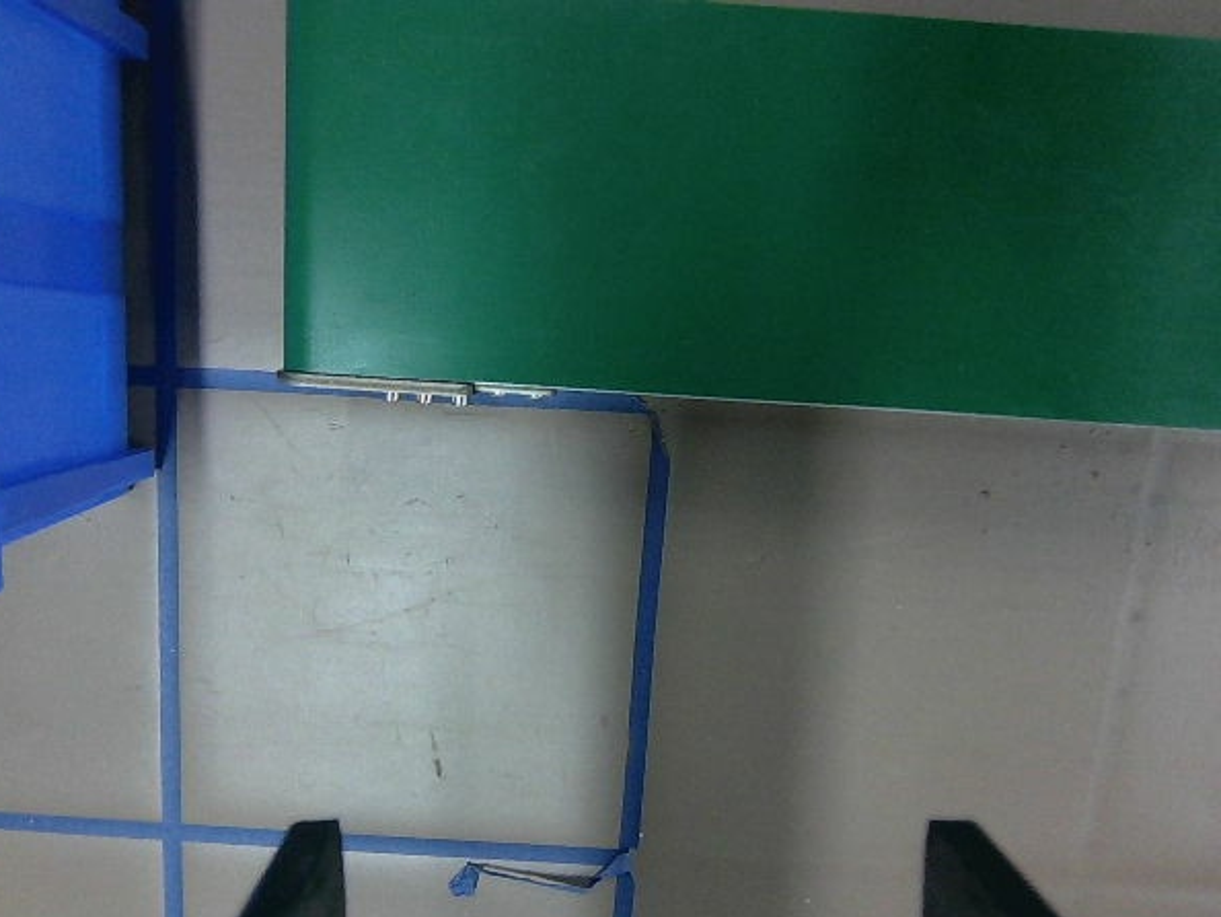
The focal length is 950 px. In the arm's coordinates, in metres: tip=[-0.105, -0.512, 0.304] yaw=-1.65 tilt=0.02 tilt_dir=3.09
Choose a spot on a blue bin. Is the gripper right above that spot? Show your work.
Blue bin: at (25, 196)
Where the gripper would land: (598, 529)
Gap right in the image ≈ -0.214 m
Gap up in the image ≈ 0.149 m
Image right, in the arm's axes = (cos(yaw), sin(yaw)) = (cos(-1.65), sin(-1.65)) = (-0.079, -0.997)
Image up, in the arm's axes = (-sin(yaw), cos(yaw)) = (0.997, -0.079)
Move = gap right × image right + gap up × image up = -0.214 × (-0.079, -0.997) + 0.149 × (0.997, -0.079) = (0.165, 0.202) m
Target = tip + move = (-0.105, -0.512) + (0.165, 0.202) = (0.060, -0.310) m
Length of the move = √(0.165² + 0.202²) = 0.261 m
Lined up (within 0.02 m)? 0.261 ≥ 0.02, so no
